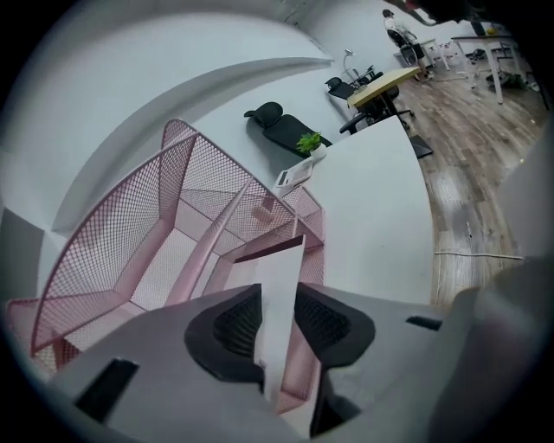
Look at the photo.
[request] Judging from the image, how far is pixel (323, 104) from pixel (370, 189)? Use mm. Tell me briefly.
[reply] 1918 millimeters or so.
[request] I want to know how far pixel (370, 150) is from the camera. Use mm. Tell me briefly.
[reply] That's 278 millimeters.
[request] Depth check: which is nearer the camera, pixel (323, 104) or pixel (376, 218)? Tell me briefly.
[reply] Going with pixel (376, 218).
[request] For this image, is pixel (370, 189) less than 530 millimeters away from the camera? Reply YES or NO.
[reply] YES
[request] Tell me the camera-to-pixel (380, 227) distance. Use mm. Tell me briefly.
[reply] 172 millimeters from the camera.
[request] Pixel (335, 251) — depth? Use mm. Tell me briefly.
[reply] It's about 209 millimeters away.
